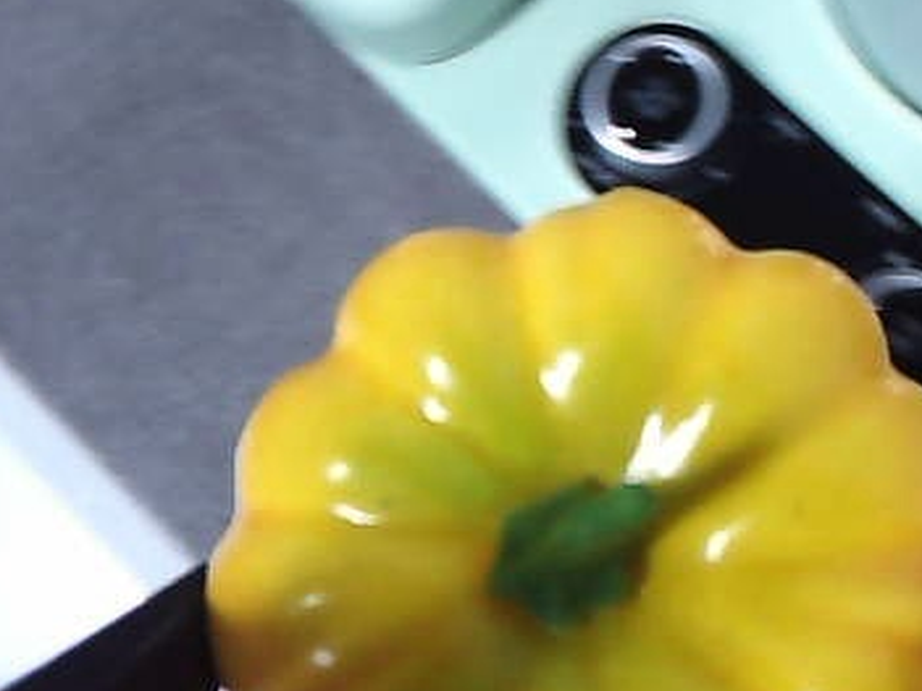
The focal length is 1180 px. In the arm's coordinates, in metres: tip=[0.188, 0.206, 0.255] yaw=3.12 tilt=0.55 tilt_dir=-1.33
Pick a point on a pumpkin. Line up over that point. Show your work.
Pumpkin: at (589, 566)
Spot straight below the gripper: (587, 601)
Error right in the picture ~ 0.002 m
Error up in the picture ~ 0.004 m
Picture right, in the arm's axes = (cos(yaw), sin(yaw)) = (cos(3.12), sin(3.12)) = (-1.000, 0.022)
Picture up, in the arm's axes = (-sin(yaw), cos(yaw)) = (-0.022, -1.000)
Move = error right * picture right + error up * picture up = 0.002 * (-1.000, 0.022) + 0.004 * (-0.022, -1.000) = (-0.002, -0.004) m
Target = tip + move = (0.188, 0.206) + (-0.002, -0.004) = (0.186, 0.202) m
Length of the move = sqrt((-0.002)**2 + (-0.004)**2) = 0.004 m
Lined up already (within 0.02 m)? 0.004 < 0.02, so yes
